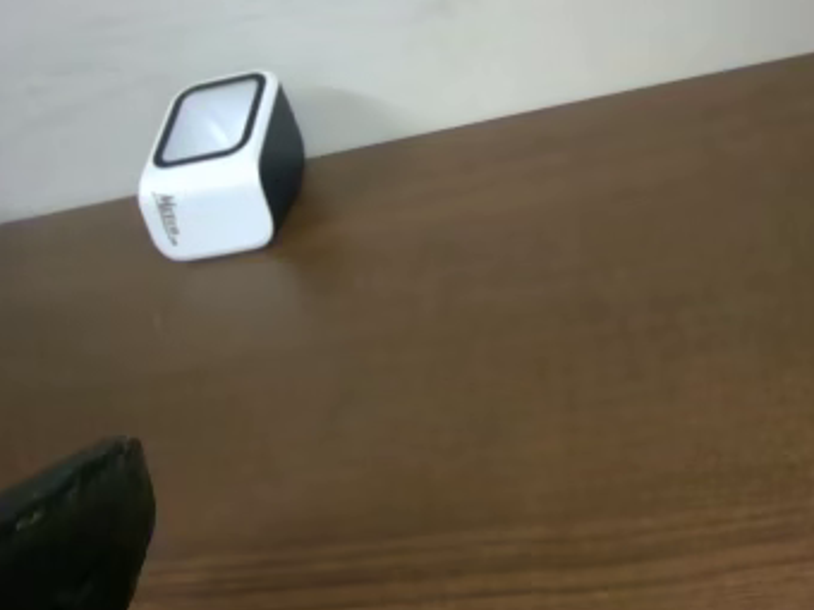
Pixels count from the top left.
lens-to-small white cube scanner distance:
51.1 cm
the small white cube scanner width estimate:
11.6 cm
